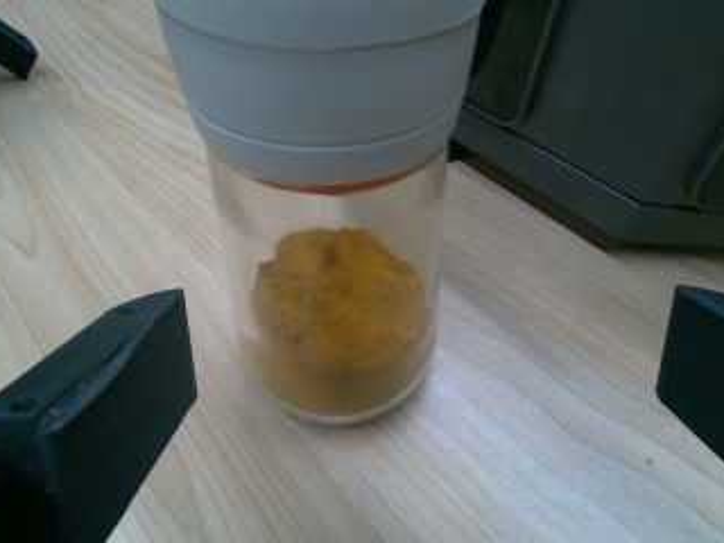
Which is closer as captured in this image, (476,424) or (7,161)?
(476,424)

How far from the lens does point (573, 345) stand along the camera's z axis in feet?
0.491

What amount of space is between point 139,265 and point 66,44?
180 mm

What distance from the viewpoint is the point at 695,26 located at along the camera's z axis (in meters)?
0.128

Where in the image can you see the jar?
(338, 306)

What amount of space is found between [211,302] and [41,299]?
0.181 ft

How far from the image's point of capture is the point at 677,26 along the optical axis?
13.1 cm

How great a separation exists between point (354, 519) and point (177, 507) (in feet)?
0.141

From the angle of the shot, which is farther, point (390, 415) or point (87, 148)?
point (87, 148)

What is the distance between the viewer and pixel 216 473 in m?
0.126

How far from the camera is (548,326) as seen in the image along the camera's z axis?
6.08 inches

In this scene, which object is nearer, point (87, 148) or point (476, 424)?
point (476, 424)

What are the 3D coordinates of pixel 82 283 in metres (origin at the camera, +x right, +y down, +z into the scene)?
(-0.093, 0.004, 0.166)

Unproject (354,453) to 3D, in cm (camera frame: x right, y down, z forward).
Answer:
(-0.2, 4.8, 13.0)

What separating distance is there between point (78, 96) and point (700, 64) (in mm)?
254

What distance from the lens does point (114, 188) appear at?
19.5cm

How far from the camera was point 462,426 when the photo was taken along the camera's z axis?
0.134 m

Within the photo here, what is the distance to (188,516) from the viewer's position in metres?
0.120
